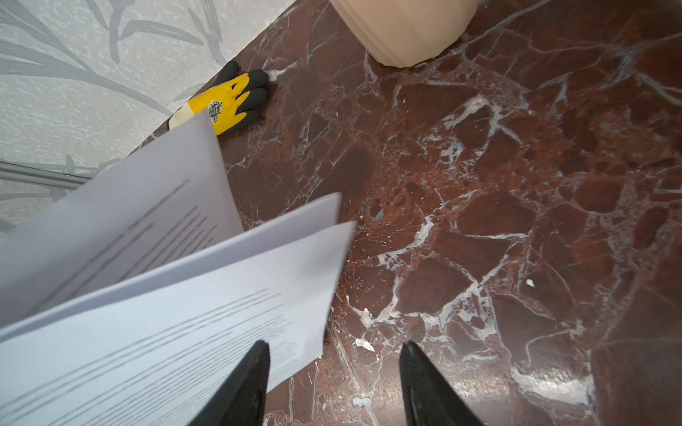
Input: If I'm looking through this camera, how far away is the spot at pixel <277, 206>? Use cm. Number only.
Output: 41.2
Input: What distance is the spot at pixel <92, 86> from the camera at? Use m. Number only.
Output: 0.504
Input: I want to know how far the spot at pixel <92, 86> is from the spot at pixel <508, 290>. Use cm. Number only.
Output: 80.9
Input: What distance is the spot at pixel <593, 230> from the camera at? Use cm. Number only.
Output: 23.4
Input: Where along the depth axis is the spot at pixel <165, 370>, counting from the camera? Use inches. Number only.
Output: 5.0
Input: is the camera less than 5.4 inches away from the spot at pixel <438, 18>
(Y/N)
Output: N
